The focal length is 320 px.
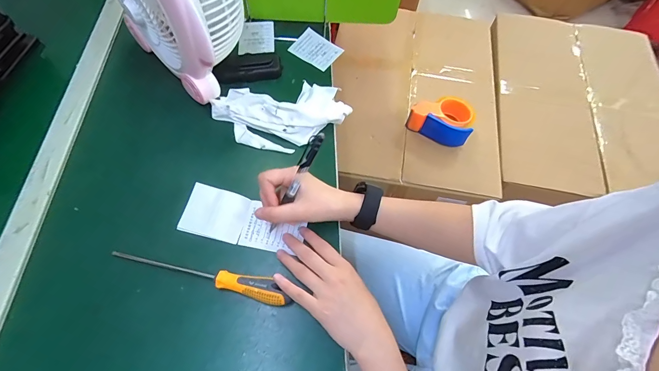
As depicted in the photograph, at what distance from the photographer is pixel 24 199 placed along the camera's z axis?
44.6 centimetres

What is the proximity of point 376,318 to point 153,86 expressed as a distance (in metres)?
0.495

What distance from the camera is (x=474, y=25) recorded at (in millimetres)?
890

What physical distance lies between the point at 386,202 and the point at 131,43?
0.528 metres

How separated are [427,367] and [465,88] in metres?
0.646

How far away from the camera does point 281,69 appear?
0.569m

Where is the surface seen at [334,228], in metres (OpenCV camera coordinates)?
(0.007, 0.059, 0.445)

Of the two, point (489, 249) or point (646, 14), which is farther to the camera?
point (646, 14)

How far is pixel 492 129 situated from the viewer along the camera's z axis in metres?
0.787

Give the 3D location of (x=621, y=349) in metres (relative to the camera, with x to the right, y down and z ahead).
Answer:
(0.186, 0.104, 0.206)

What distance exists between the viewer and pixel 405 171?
0.707m

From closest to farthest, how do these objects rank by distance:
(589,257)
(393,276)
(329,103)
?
(589,257)
(329,103)
(393,276)

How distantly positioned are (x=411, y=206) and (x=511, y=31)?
2.314 ft

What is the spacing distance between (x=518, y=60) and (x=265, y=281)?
2.701 feet

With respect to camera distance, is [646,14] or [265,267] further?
[646,14]

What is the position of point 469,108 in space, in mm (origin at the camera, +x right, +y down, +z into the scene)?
(322, -177, 740)

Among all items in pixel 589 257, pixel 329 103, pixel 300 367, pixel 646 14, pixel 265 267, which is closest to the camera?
pixel 589 257

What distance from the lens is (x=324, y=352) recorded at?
38.6 centimetres

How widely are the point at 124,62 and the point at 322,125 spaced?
364 mm

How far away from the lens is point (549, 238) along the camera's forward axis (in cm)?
33.6

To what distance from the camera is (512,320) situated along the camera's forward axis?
0.349m

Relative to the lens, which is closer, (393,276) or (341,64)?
(393,276)

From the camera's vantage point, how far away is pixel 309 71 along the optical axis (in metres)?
0.576
